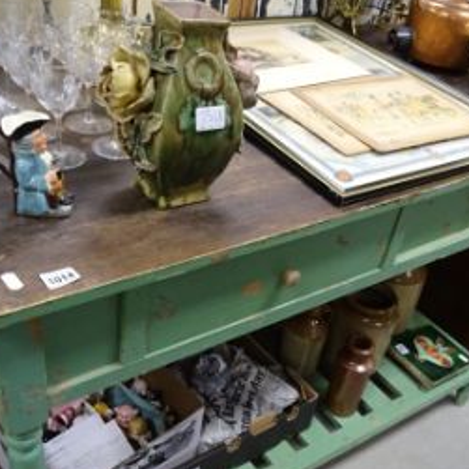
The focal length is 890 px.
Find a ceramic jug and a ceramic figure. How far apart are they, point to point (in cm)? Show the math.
Ceramic jug: pixel (178, 101), depth ≈ 108.0 cm
Ceramic figure: pixel (30, 165), depth ≈ 106.0 cm
Difference in the image plane ≈ 19.1 cm
Depth difference = 108.0 - 106.0 = 2.0 cm
Distance = √(difference in the image plane² + depth difference²) = √(19.1² + 2.0²) = 19.2 cm
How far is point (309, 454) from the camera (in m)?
1.728
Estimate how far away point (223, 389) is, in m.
1.668
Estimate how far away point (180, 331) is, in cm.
119.2
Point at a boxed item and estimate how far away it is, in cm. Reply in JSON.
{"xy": [204, 454], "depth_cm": 154.7}
